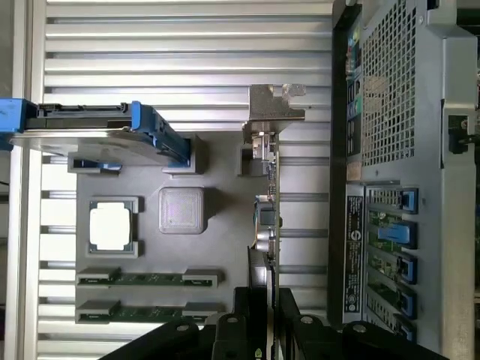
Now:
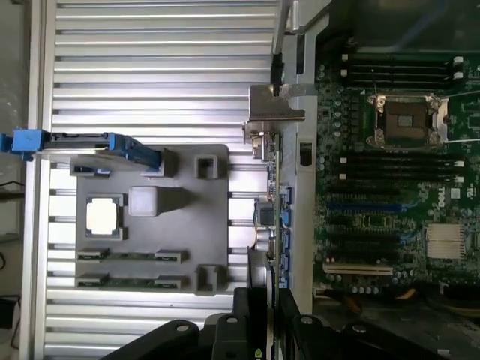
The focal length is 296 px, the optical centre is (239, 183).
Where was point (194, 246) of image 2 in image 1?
[231, 264]
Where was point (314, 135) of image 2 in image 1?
[472, 103]
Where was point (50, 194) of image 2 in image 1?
[42, 197]
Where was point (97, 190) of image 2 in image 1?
[104, 191]
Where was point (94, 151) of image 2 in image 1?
[106, 132]
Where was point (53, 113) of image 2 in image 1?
[45, 91]
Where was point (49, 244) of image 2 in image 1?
[40, 261]
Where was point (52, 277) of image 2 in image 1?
[46, 305]
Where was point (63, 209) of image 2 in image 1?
[59, 217]
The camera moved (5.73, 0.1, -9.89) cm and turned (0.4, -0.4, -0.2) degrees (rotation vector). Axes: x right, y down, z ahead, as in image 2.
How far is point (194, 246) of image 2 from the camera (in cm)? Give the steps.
Same point in image 1: (231, 264)
Lens distortion: small
With the camera's turn undone = (231, 264) rotated by (-0.4, 0.4, 0.2) degrees = (233, 266)
Parallax in x = 233 - 194 = 39 px
Pixels from centre = 233 - 239 = -6 px
Depth = (focal length * move right - pixels from centre * move ahead) / parallax = (296 * 5.73 - (-6) * (-9.89)) / 39 = (1696.08 - 59.34) / 39 = 1636.74 / 39 = 42.0 cm
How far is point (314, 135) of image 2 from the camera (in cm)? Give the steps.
Same point in image 1: (472, 103)
Lens distortion: small
With the camera's turn undone = (472, 103) rotated by (-0.4, 0.4, 0.2) degrees = (475, 106)
Parallax in x = 475 - 314 = 161 px
Pixels from centre = 475 - 239 = 236 px
Depth = (focal length * move right - pixels from centre * move ahead) / parallax = (296 * 5.73 - 236 * (-9.89)) / 161 = (1696.08 - (-2334.04)) / 161 = 4030.12 / 161 = 25.0 cm
